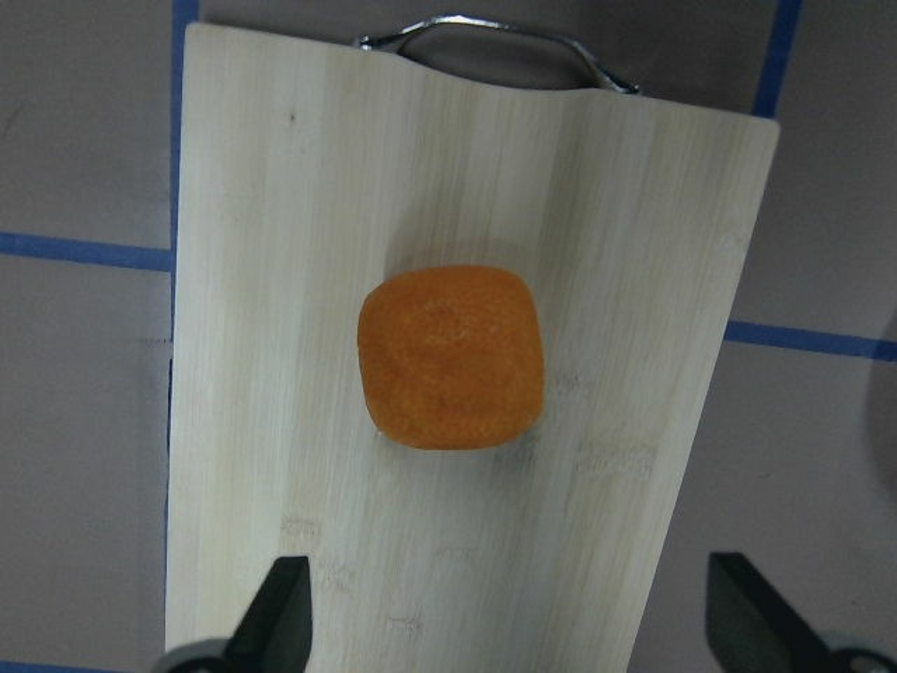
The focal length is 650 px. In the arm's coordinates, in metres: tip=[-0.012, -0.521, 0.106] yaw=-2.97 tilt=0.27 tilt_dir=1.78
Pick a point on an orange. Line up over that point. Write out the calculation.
Orange: pixel (450, 344)
Going straight down, the gripper lands at: (487, 450)
Gap right in the image ≈ -0.012 m
Gap up in the image ≈ 0.039 m
Image right, in the arm's axes = (cos(yaw), sin(yaw)) = (cos(-2.97), sin(-2.97)) = (-0.985, -0.171)
Image up, in the arm's axes = (-sin(yaw), cos(yaw)) = (0.171, -0.985)
Move = gap right × image right + gap up × image up = -0.012 × (-0.985, -0.171) + 0.039 × (0.171, -0.985) = (0.018, -0.036) m
New position = tip + move = (-0.012, -0.521) + (0.018, -0.036) = (0.006, -0.557) m
Length of the move = √(0.018² + (-0.036)²) = 0.040 m
Lined up before the move (within 0.02 m)? 0.040 ≥ 0.02, so no
